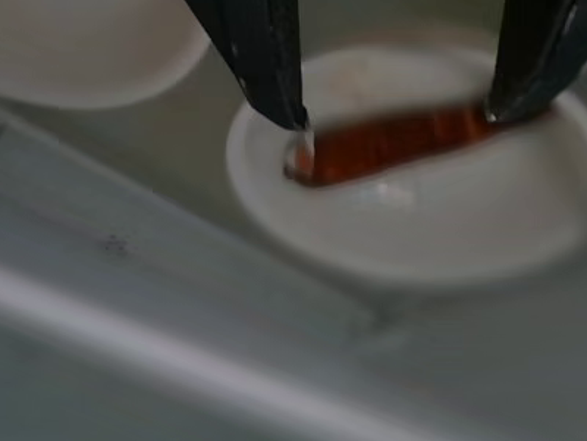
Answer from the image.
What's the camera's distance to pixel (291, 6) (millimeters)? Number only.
85

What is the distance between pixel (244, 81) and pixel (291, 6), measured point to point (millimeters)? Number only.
13

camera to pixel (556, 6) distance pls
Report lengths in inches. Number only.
2.8

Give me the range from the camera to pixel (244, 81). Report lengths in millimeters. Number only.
91

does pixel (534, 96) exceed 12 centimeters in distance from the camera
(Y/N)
N

